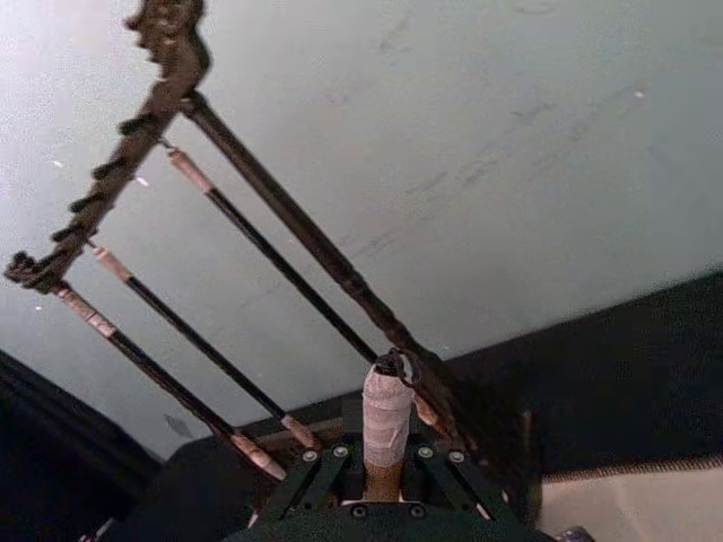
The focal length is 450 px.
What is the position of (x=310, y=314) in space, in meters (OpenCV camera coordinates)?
(-0.058, 0.051, 0.529)

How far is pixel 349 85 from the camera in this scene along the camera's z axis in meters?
0.344

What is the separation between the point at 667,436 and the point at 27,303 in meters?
0.882

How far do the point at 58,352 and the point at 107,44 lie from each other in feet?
2.166

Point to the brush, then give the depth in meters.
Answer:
(386, 426), 0.124 meters

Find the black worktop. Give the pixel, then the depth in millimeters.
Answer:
(634, 372), 324 millimeters

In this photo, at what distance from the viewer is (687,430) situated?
0.271 m

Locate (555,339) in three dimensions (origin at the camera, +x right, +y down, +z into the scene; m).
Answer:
(0.178, 0.062, 0.402)

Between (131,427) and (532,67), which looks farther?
(131,427)

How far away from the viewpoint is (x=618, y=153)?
314mm

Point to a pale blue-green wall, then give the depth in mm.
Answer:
(507, 146), 335 mm

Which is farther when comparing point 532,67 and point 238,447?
point 238,447

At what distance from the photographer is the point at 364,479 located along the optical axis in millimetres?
134

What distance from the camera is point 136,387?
2.679ft

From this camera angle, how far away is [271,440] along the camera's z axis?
398mm

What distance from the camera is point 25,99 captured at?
1.495 feet

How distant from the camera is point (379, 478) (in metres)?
0.134

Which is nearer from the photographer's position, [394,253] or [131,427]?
[394,253]

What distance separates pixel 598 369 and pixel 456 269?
0.474ft

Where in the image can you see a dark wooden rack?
[296,232]

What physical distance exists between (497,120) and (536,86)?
0.110 feet
